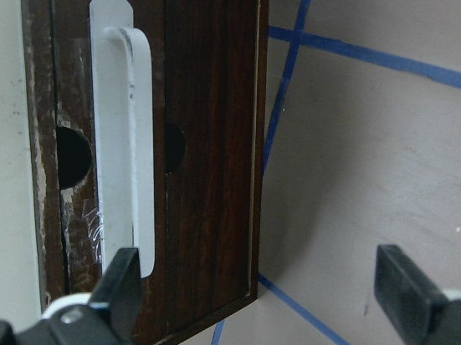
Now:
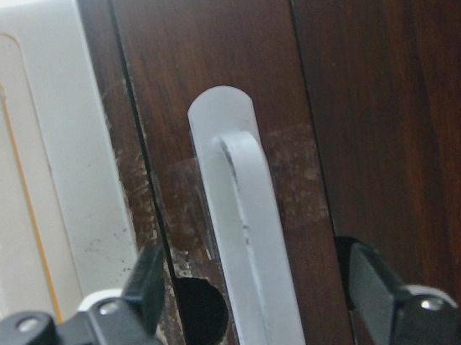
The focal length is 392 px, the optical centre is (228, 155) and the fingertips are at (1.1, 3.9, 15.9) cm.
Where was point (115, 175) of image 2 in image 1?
[21, 33]
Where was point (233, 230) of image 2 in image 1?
[108, 99]
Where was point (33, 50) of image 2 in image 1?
out of view
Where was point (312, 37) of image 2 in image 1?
out of view
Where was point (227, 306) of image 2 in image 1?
[92, 154]
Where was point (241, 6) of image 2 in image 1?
out of view
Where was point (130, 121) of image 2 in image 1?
out of view
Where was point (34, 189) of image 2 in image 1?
out of view
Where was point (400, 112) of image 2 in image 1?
[212, 53]
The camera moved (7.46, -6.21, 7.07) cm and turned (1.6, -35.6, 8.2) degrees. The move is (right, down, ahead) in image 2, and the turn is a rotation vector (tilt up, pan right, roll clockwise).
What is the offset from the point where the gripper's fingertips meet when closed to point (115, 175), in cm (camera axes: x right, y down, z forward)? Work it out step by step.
Same point in image 1: (21, 33)
Lens distortion: small
With the camera's turn undone = (21, 33) rotated by (-1.6, 35.6, -8.2) degrees = (269, 69)
Shift in x = 269 - 115 = 154 px
Pixels from centre = 269 - 228 = 41 px
Depth = (focal length × move right - pixels from centre × move ahead) / shift = (392 × 7.46 - 41 × 7.07) / 154 = (2924.32 - 289.87) / 154 = 2634.45 / 154 = 17.1 cm
Right of the camera = (x - centre x) × depth / focal length = (115 - 228) × 17.1 / 392 = -4.9 cm
Down from the camera = (y - centre y) × depth / focal length = (175 - 155) × 17.1 / 392 = 0.9 cm
From the fingertips = (right, down, depth) - fingertips = (-4.9, 0.9, 17.1) - (1.1, 3.9, 15.9) = (-6.0, -3.0, 1.2) cm
Is that point where the fingertips would close? no
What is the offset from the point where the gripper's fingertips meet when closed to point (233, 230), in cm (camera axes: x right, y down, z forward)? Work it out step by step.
Same point in image 1: (108, 99)
Lens distortion: small
With the camera's turn undone = (108, 99) rotated by (-1.6, 35.6, -8.2) degrees = (353, 110)
Shift in x = 353 - 233 = 120 px
Pixels from centre = 353 - 228 = 125 px
Depth = (focal length × move right - pixels from centre × move ahead) / shift = (392 × 7.46 - 125 × 7.07) / 120 = (2924.32 - 883.75) / 120 = 2040.57 / 120 = 17.0 cm
Right of the camera = (x - centre x) × depth / focal length = (233 - 228) × 17.0 / 392 = 0.2 cm
Down from the camera = (y - centre y) × depth / focal length = (230 - 155) × 17.0 / 392 = 3.3 cm
From the fingertips = (right, down, depth) - fingertips = (0.2, 3.3, 17.0) - (1.1, 3.9, 15.9) = (-0.9, -0.6, 1.1) cm
Is that point where the fingertips would close? maybe
